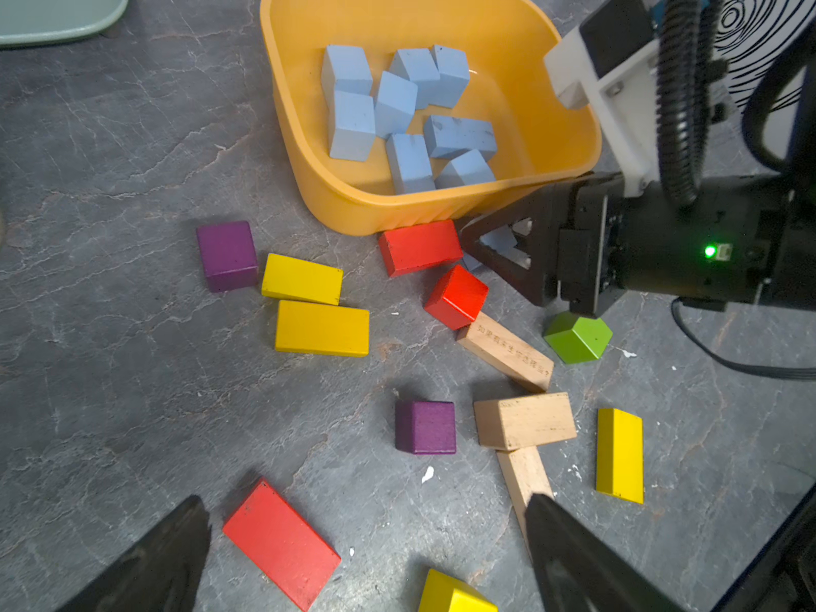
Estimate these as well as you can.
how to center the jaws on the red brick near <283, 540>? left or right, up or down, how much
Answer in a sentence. The horizontal and vertical correction to target the red brick near <283, 540> is 44 mm to the left and 97 mm down.
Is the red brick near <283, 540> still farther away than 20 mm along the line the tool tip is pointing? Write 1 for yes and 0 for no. 1
